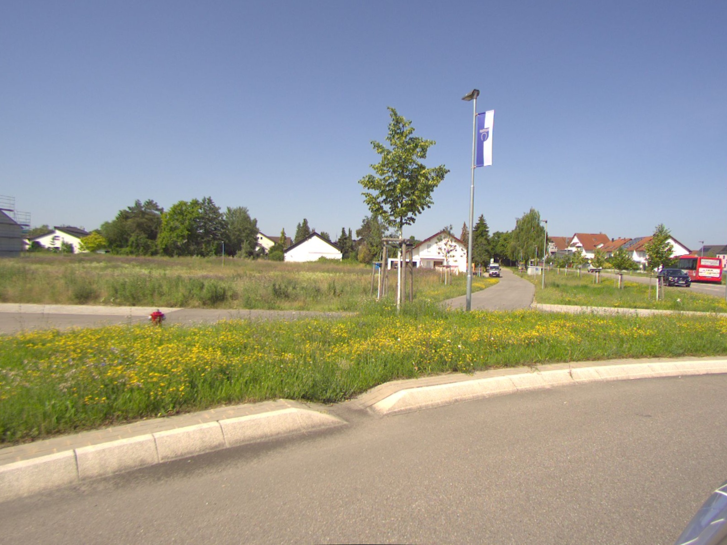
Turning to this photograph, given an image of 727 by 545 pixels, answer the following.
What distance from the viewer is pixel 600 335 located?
7.61m

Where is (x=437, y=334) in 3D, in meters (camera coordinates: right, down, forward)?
(1.09, 0.88, 6.65)

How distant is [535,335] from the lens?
6.90 m

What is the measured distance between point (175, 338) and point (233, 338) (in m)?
0.91

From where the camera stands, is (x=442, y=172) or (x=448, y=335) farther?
(x=442, y=172)

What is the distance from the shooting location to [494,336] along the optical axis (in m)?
6.92

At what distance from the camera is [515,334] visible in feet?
22.6

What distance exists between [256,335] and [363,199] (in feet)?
13.8

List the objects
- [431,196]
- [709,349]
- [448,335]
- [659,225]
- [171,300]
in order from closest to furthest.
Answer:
[448,335], [709,349], [431,196], [171,300], [659,225]

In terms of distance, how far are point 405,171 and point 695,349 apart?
6.16m

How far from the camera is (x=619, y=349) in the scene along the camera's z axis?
23.2ft

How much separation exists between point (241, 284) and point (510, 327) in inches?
631

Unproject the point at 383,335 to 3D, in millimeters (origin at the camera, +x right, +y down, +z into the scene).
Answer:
(314, 937, 6979)

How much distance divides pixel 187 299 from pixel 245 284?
19.9ft

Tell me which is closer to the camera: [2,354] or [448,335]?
[2,354]

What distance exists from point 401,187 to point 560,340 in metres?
4.38

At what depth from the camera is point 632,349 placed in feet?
23.0

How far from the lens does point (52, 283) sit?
20.7 meters

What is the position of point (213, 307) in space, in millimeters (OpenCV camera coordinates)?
(-5813, 1295, 17559)

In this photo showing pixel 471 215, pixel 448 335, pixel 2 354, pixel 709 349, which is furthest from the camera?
pixel 471 215

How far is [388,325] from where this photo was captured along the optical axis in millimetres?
7671

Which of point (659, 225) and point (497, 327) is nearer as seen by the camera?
point (497, 327)

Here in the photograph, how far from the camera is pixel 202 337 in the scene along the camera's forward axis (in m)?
5.86
